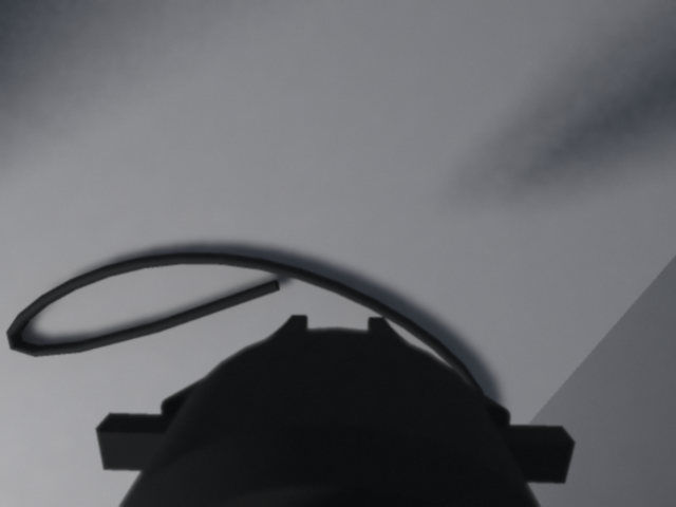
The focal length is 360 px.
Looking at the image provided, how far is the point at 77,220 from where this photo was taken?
184 millimetres

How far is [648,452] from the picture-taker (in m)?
1.096

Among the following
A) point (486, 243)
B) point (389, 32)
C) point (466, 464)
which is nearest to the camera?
point (466, 464)

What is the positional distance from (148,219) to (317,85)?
0.109m

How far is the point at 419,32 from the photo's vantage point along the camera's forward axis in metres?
0.164

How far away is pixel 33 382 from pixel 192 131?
17.3 centimetres

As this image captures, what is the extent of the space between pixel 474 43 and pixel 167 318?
0.206m

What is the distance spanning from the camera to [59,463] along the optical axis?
0.219 meters

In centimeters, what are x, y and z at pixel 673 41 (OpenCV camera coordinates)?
(15.6, -9.8, 16.6)

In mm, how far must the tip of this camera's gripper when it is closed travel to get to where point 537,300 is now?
121

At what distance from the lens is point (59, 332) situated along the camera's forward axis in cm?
19.8

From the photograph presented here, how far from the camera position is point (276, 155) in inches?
6.96

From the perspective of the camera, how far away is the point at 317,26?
16.4cm

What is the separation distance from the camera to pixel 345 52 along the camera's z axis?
166 mm

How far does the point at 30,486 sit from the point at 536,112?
0.362 meters

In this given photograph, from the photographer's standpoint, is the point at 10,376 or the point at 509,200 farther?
the point at 10,376

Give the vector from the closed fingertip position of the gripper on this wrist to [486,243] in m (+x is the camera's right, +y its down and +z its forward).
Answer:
(0.078, -0.034, 0.045)

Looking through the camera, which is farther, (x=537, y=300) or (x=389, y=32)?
(x=537, y=300)

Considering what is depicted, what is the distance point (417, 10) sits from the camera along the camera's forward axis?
0.533 ft

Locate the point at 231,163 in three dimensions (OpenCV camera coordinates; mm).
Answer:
(-53, -45, 178)

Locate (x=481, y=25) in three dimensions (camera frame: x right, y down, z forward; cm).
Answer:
(6.6, -10.5, 16.4)

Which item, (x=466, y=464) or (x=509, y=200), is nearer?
(x=466, y=464)

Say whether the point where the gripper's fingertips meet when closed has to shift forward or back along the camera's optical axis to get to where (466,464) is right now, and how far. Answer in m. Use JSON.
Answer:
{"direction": "back", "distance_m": 0.099}

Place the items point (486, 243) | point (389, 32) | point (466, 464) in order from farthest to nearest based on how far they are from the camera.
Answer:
point (486, 243)
point (389, 32)
point (466, 464)

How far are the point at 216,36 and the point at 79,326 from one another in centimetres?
16.9

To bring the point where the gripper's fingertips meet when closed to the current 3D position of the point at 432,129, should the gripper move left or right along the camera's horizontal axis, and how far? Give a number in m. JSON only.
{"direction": "right", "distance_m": 0.046}

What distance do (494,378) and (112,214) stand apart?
22.7 centimetres
